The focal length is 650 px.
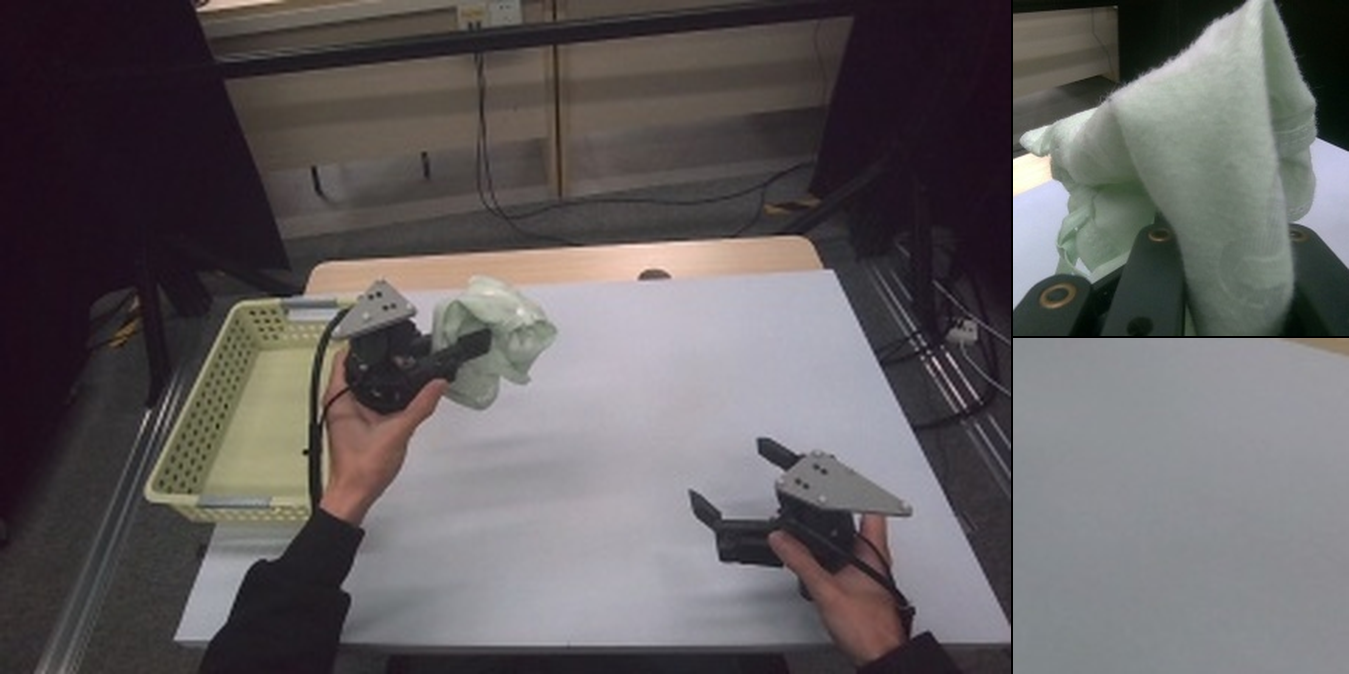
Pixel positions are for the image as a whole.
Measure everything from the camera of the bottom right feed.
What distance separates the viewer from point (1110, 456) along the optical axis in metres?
0.28

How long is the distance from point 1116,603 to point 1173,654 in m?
0.03

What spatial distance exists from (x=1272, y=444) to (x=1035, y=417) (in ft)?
0.36

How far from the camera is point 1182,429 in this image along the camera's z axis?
1.034 ft

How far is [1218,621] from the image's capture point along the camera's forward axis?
21.2cm

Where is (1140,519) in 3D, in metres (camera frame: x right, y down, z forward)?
(-0.016, 0.005, 0.248)

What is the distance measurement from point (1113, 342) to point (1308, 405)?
0.12m

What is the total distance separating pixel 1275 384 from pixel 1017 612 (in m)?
0.23

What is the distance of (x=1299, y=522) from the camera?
0.867 ft

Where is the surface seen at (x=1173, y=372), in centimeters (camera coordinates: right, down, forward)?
(-0.6, -7.3, 37.0)

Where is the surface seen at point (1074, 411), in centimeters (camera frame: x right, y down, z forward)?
(-5.2, -4.5, 31.3)

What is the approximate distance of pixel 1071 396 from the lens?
327 millimetres

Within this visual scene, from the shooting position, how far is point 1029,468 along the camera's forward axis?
264mm

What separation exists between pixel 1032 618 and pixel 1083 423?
0.429 ft

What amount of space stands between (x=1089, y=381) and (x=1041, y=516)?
0.417ft

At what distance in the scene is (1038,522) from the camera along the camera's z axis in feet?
0.77

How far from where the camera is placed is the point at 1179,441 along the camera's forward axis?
0.30 m

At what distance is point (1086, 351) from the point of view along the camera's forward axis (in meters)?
0.38
